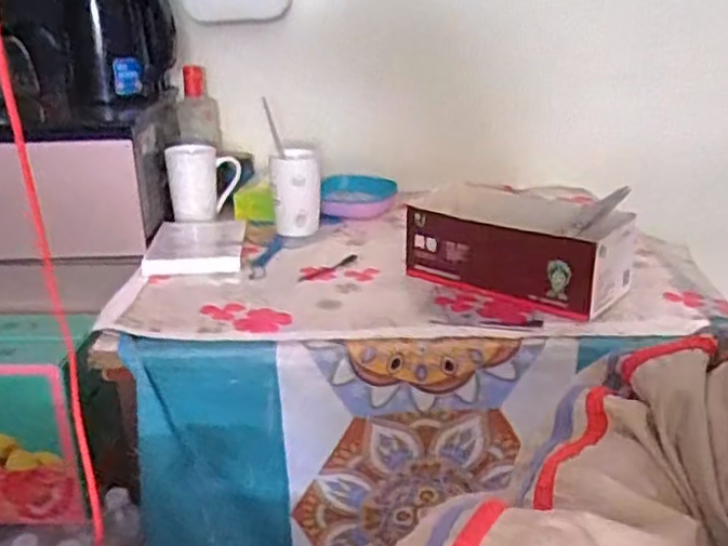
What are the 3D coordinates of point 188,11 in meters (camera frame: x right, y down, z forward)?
(-0.252, -0.376, 1.099)

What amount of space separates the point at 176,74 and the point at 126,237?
11.88 inches

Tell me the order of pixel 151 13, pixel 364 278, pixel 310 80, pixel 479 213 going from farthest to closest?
pixel 310 80 → pixel 151 13 → pixel 364 278 → pixel 479 213

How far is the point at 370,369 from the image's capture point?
31.46 inches

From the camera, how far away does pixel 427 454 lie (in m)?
0.843

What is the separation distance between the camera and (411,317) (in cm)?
84.9

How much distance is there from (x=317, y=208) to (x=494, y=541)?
34.17 inches

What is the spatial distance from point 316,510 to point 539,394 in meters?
0.286

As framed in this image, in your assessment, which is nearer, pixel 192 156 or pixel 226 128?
pixel 192 156

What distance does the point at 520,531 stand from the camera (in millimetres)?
268

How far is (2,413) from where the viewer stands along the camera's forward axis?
2.998 ft

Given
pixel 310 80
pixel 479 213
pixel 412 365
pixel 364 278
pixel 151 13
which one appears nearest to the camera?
pixel 412 365

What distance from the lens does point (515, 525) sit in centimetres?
27.1

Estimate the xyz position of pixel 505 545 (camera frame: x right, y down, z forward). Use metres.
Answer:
(0.049, 0.095, 0.262)

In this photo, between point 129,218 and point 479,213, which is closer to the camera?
point 479,213

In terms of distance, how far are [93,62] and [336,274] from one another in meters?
0.471

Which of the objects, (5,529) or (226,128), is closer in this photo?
(5,529)

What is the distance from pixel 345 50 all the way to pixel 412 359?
61.3 centimetres

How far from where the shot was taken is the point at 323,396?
804mm

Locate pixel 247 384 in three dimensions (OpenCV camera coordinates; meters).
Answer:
(-0.124, 0.118, 0.798)

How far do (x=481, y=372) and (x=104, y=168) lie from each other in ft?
1.785

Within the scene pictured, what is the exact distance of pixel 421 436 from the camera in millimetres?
834

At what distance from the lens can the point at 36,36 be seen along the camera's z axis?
108.9cm
